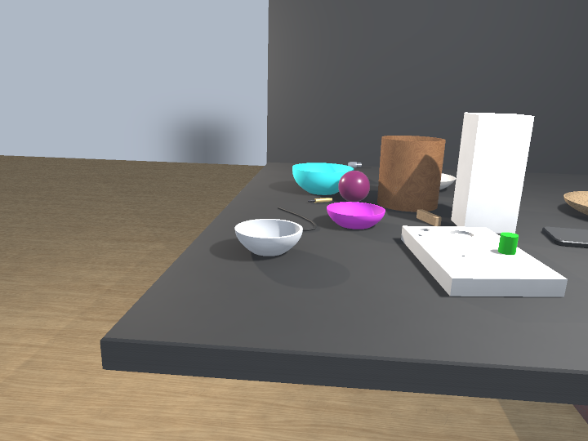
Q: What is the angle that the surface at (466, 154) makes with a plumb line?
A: 0°
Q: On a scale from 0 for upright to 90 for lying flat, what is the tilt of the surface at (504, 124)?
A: 0°
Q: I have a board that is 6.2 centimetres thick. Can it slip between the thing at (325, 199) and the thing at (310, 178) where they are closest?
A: no
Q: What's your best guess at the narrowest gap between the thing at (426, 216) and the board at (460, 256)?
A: 6.6 centimetres
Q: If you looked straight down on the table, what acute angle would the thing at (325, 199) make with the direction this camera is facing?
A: 67°
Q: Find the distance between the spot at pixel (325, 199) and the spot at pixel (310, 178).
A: 5.7 centimetres
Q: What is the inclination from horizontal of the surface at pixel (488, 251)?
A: 0°
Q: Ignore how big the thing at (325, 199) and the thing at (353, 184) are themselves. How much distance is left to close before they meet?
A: 1.7 centimetres
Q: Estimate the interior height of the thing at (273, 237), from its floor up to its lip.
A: 2.2 centimetres
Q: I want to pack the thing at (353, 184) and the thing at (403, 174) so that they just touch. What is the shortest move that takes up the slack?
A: 1.5 centimetres
